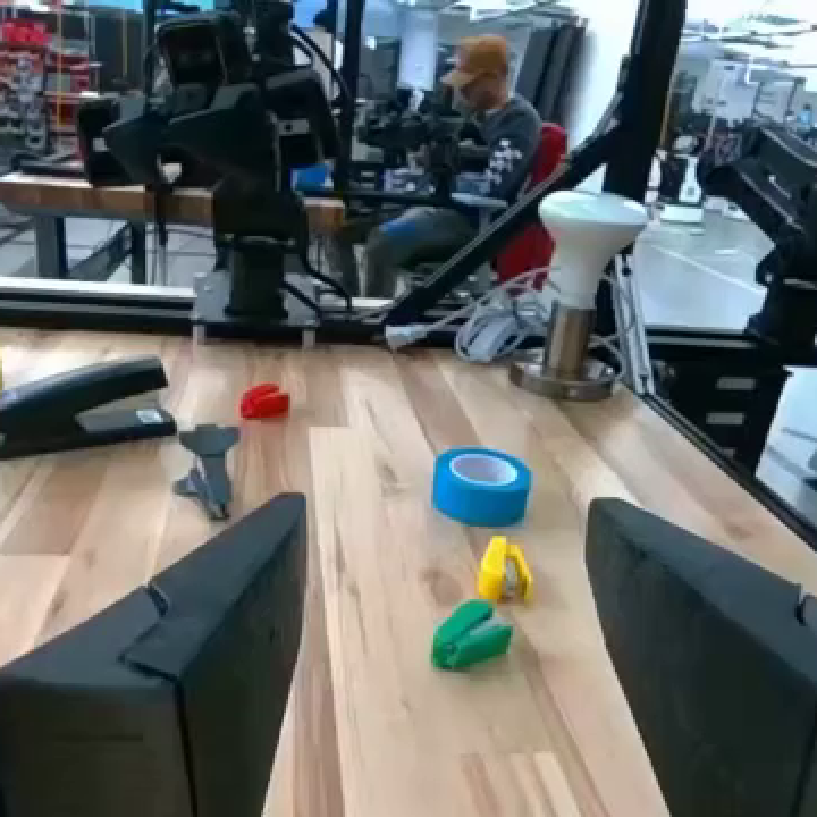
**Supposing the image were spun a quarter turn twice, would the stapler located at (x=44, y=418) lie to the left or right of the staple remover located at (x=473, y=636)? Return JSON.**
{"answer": "right"}

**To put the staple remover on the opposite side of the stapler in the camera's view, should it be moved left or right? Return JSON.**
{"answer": "left"}

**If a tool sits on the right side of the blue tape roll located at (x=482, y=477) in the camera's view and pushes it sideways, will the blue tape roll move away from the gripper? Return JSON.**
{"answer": "no"}

